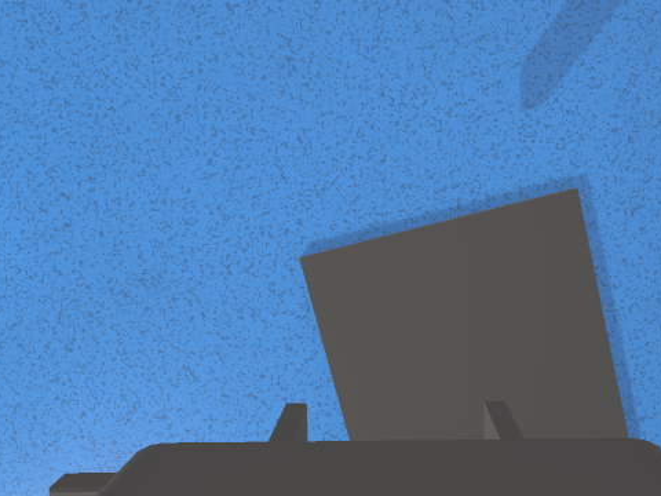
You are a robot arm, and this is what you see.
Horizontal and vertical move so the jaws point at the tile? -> Right 0.026 meters and up 0.014 meters
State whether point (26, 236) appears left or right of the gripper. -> Left
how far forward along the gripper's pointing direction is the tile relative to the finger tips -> 0.045 meters
